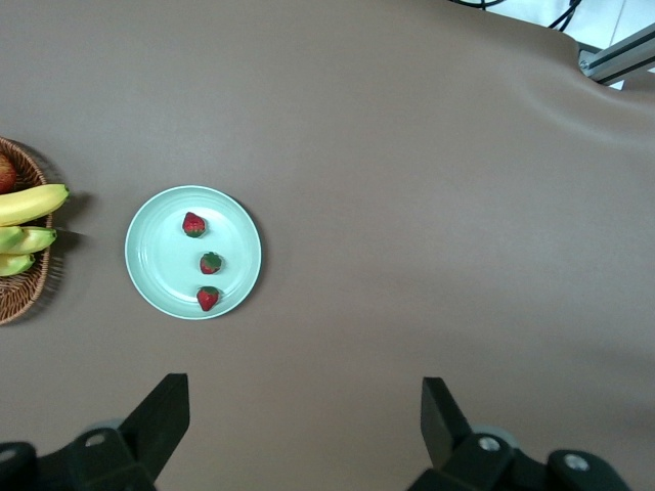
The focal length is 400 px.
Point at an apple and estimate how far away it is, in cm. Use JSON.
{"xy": [7, 173], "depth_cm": 54.0}
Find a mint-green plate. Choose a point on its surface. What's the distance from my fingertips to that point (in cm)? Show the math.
Where the fingertips would meet: pixel (305, 399), depth ≈ 16.4 cm
Mint-green plate: pixel (162, 258), depth ≈ 60.0 cm
Ahead = object depth - fingertip depth = 60.0 - 16.4 = 43.6 cm
Right of the fingertips ≈ -24.6 cm
Down from the fingertips ≈ -5.0 cm
Distance = √(ahead² + right² + down²) = √(43.6² + (-24.6)² + (-5.0)²) = 50.3 cm
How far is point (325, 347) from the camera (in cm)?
62.8
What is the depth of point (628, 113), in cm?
61.2
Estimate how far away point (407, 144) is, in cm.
60.3
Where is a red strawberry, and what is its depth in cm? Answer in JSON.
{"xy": [208, 296], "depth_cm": 58.2}
